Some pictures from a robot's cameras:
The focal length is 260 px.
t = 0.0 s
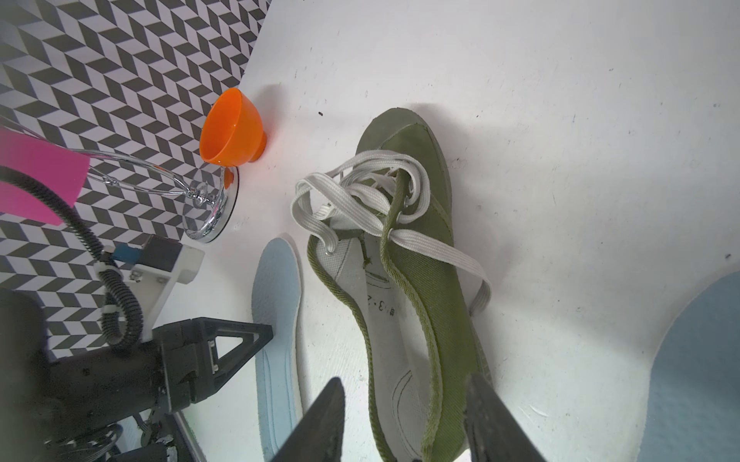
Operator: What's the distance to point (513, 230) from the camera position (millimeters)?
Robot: 189
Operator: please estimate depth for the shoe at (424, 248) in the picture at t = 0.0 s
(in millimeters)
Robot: 135
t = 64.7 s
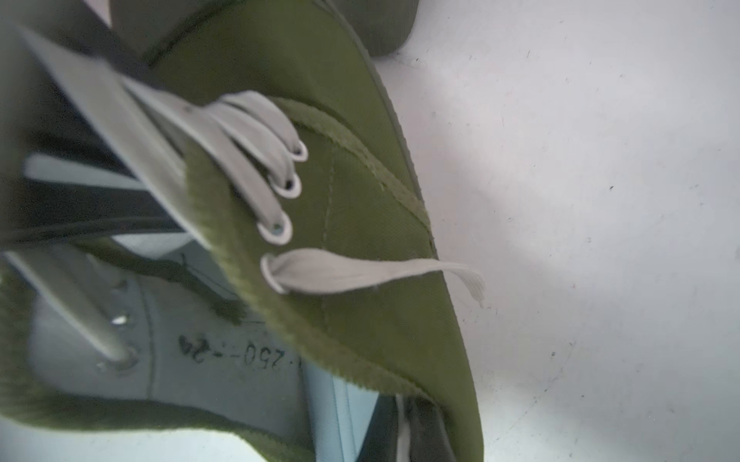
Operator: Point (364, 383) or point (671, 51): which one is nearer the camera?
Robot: point (364, 383)
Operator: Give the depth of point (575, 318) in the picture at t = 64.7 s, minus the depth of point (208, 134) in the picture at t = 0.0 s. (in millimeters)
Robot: -226
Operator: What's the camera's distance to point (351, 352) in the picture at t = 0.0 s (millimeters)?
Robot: 239
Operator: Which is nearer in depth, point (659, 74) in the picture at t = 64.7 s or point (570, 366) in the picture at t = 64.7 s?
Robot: point (570, 366) in the picture at t = 64.7 s
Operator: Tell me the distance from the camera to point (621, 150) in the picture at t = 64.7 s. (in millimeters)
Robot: 189
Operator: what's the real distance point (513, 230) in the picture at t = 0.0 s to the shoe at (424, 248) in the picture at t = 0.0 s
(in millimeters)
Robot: 93
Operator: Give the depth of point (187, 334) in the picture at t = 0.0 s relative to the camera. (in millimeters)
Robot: 223
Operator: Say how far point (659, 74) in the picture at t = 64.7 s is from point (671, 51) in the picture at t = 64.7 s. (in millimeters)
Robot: 22
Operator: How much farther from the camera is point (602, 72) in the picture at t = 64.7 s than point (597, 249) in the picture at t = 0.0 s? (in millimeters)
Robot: 38
